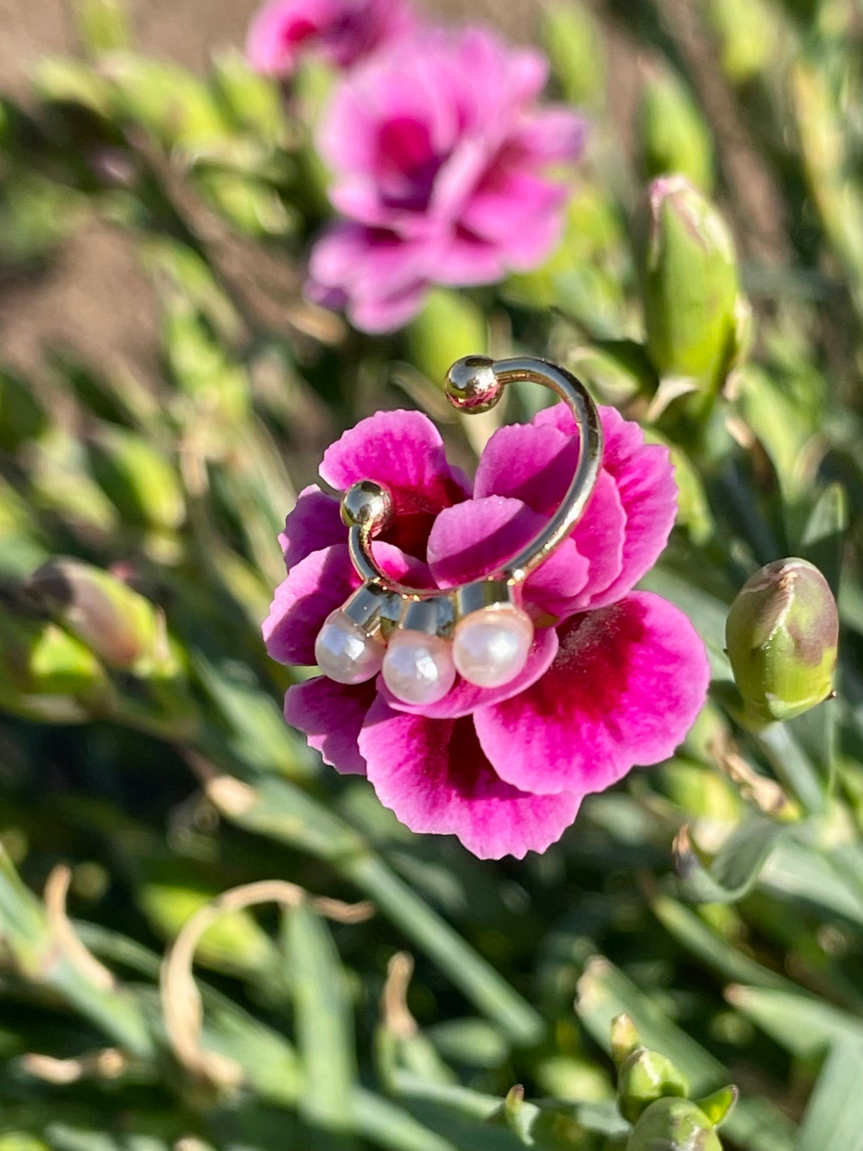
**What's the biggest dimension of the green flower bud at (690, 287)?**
0.014 metres

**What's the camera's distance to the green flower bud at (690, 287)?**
0.110 metres

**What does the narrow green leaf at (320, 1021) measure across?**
0.004 metres

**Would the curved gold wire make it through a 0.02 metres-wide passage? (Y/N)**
Y

